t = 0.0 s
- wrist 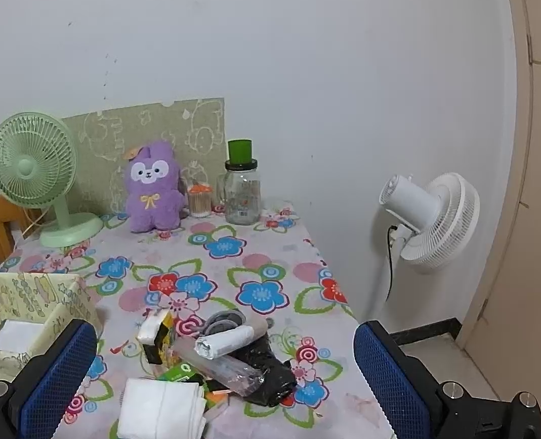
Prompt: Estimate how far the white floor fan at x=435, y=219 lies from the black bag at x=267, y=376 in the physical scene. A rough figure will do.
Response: Somewhere around 639 millimetres.

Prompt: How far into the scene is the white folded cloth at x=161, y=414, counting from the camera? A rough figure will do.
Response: 230 millimetres.

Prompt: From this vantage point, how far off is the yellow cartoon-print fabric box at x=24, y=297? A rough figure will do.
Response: Close to 330 millimetres.

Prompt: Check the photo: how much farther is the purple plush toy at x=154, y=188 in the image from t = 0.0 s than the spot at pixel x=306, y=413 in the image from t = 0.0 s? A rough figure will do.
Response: The purple plush toy at x=154, y=188 in the image from t = 0.0 s sits 382 millimetres further back.

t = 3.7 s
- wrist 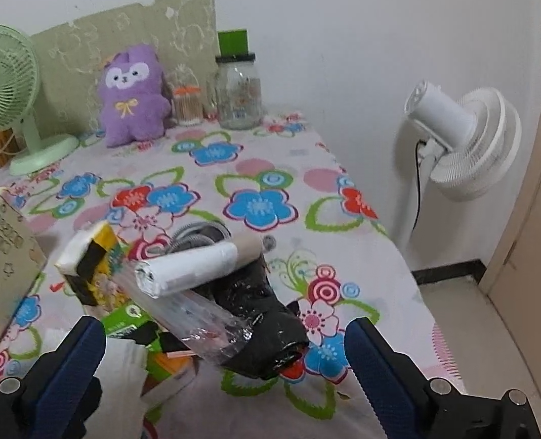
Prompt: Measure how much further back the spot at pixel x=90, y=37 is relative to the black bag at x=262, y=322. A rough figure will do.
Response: by 335 millimetres

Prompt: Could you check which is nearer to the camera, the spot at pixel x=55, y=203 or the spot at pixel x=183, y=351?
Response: The spot at pixel x=183, y=351 is closer to the camera.

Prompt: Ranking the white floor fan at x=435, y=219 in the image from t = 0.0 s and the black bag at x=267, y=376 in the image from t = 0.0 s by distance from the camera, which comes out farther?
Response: The white floor fan is further away.

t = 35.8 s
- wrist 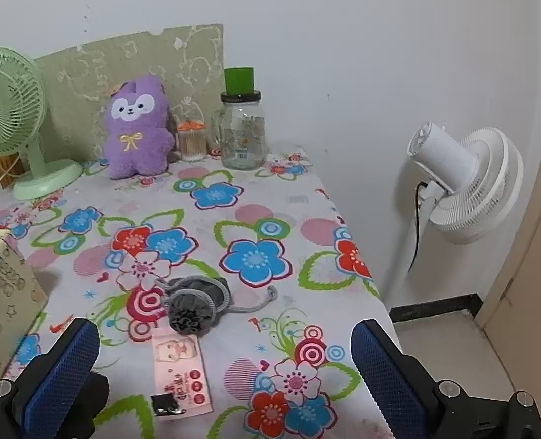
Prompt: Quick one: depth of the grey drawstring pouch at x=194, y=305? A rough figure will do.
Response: About 238 millimetres from the camera.

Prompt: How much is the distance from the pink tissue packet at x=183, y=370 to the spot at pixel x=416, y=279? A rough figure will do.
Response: It comes to 1027 millimetres.

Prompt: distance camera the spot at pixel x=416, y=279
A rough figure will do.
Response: Roughly 1038 millimetres from the viewpoint.

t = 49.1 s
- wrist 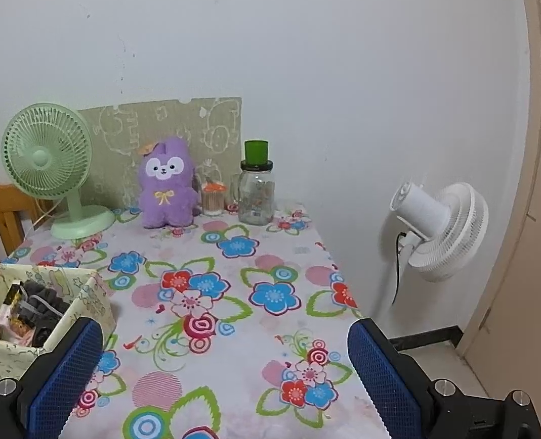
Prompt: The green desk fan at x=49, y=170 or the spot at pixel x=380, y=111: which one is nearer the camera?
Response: Closer: the green desk fan at x=49, y=170

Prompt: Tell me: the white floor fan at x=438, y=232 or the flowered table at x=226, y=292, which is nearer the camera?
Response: The flowered table is in front.

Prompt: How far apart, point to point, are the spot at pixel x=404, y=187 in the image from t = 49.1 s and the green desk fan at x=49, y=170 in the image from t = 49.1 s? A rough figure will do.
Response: Looks like 840 millimetres.

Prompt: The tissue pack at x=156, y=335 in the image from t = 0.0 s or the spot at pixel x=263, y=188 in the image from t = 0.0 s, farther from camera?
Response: The spot at pixel x=263, y=188 in the image from t = 0.0 s, it's more distant.

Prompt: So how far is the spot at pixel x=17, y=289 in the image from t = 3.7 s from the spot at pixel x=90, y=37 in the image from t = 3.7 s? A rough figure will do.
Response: Somewhere around 580 millimetres.

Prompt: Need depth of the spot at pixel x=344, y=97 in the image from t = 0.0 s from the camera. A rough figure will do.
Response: Roughly 781 millimetres.

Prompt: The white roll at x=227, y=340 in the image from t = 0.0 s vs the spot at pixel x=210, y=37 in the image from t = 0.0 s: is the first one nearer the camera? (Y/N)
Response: Y

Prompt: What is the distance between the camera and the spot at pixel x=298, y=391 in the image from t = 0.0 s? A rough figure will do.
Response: It's roughly 306 millimetres from the lens.

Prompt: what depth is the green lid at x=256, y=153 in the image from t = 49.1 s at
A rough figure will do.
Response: 658 millimetres from the camera.

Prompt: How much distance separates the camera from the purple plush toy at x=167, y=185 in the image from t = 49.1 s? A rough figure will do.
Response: It's 672 millimetres away.

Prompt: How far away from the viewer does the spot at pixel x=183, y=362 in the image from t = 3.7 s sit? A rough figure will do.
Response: Close to 171 millimetres.

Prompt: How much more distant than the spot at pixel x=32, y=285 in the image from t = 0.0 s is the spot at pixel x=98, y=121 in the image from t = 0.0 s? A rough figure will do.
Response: Roughly 354 millimetres.

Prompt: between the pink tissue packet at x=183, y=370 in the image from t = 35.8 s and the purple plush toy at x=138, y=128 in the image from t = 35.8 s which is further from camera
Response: The purple plush toy, it's more distant.

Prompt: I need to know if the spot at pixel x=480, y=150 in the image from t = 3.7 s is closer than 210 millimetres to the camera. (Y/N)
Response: N

